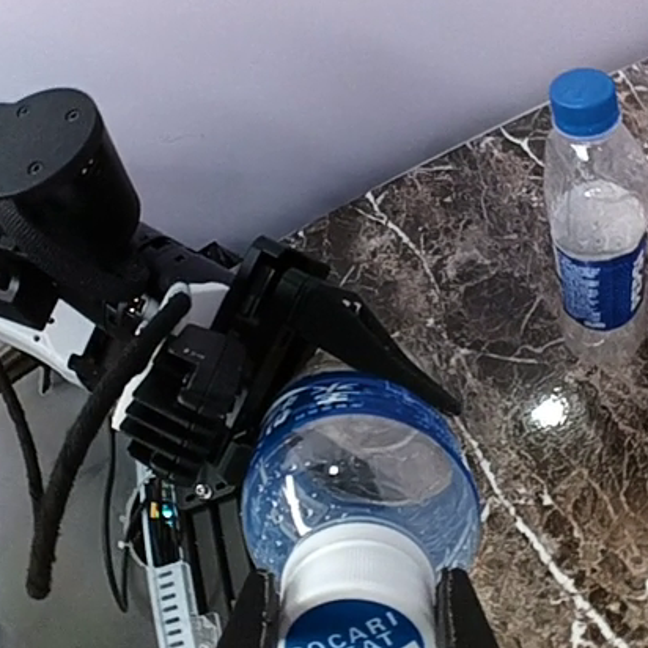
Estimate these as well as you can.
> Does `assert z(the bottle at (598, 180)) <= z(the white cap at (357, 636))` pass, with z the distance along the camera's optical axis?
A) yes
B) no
B)
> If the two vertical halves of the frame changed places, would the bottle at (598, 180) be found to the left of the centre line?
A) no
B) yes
B)
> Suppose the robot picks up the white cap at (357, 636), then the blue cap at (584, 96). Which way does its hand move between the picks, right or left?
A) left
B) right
B)
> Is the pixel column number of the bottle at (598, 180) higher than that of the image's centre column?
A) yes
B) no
A)
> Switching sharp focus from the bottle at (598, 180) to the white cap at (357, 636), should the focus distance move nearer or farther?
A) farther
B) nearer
B)
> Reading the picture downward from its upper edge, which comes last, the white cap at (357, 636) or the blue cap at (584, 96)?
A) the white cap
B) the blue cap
A)
